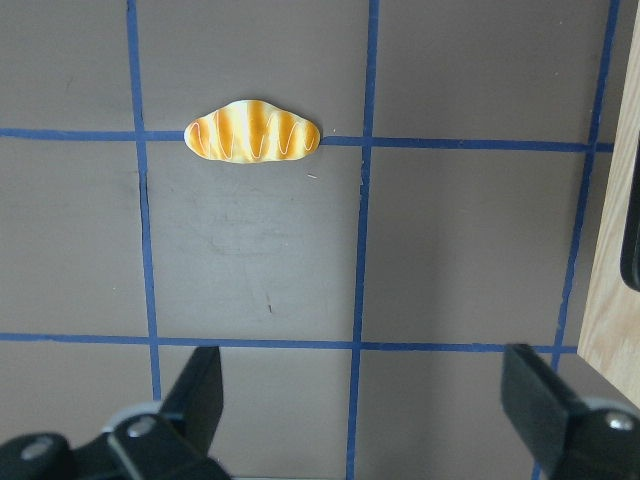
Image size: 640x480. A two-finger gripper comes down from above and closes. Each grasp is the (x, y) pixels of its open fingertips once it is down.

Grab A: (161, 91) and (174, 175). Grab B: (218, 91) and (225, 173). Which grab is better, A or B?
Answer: B

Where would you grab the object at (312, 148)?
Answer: [[252, 90], [255, 170]]

